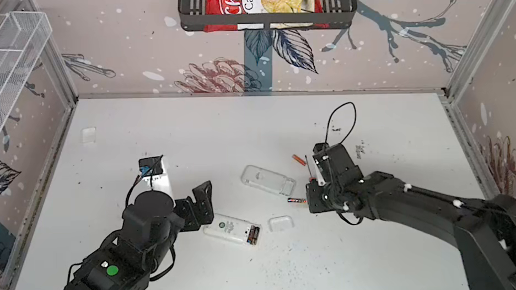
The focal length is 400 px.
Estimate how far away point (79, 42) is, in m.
1.142
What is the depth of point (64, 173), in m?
1.065
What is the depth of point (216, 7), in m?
0.897
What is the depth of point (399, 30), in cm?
111.9
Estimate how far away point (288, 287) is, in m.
0.862
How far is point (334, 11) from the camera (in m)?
0.945
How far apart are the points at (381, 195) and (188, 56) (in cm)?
72.4
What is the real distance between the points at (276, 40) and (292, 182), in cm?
41.3
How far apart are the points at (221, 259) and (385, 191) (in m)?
0.431
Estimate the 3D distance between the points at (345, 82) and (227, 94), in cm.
37.1
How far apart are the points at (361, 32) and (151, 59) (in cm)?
61.3
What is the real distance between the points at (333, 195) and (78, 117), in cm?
80.6
